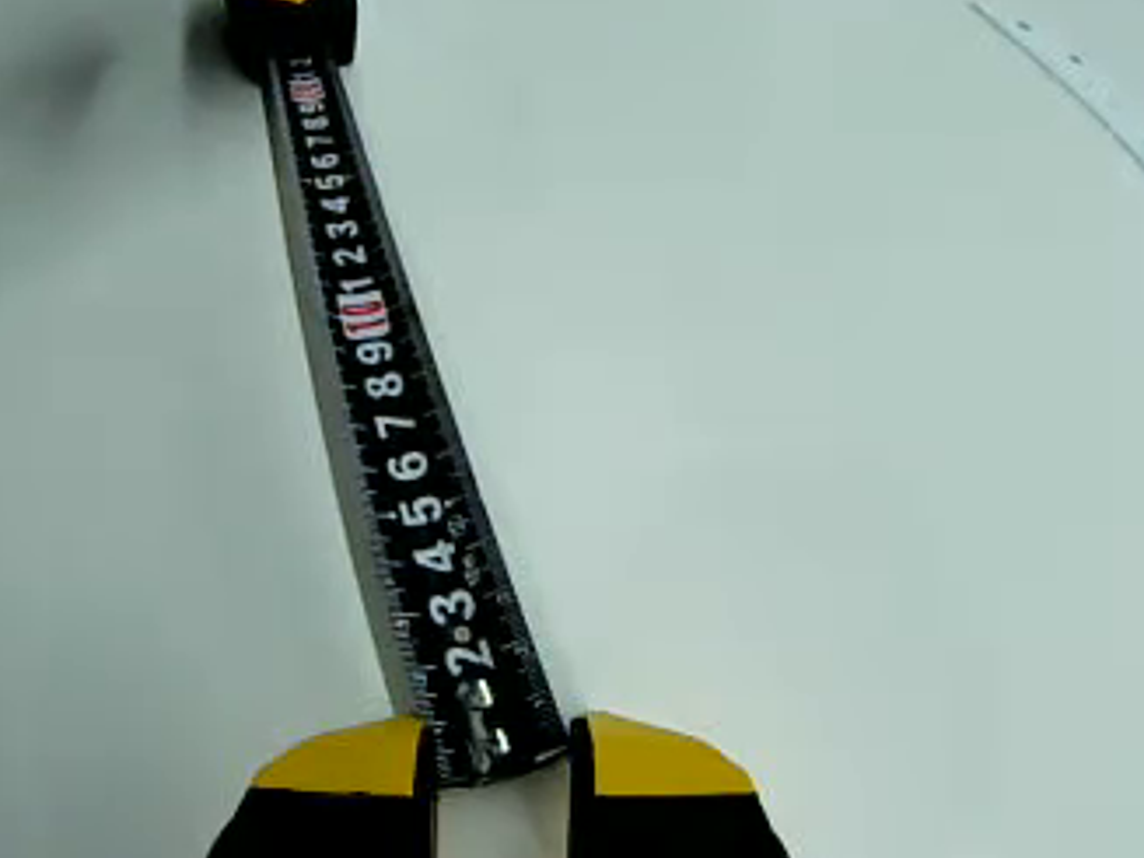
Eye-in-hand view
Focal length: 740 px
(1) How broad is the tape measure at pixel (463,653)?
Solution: About 2.6 centimeters across.
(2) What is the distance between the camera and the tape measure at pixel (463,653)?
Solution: About 11.7 centimeters.
